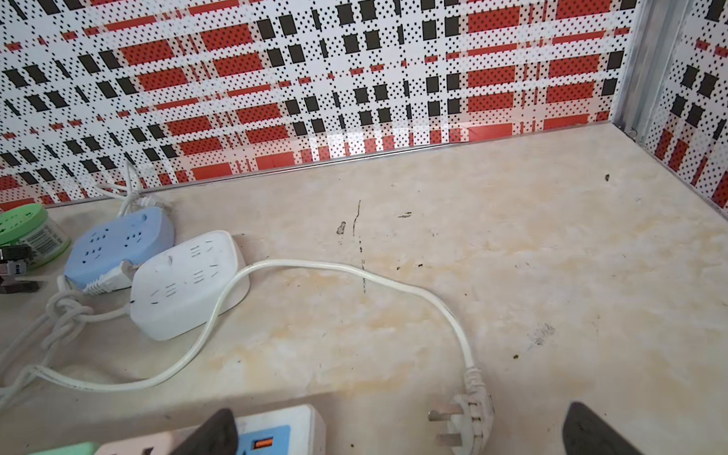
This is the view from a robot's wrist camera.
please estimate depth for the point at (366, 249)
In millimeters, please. 352 millimeters or so.
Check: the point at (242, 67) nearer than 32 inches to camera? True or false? true
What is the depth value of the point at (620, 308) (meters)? It's 0.237 meters away.
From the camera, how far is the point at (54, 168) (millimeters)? About 618 millimeters from the camera.
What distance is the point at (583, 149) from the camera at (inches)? It's 15.9 inches away.
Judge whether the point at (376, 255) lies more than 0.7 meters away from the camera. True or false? false
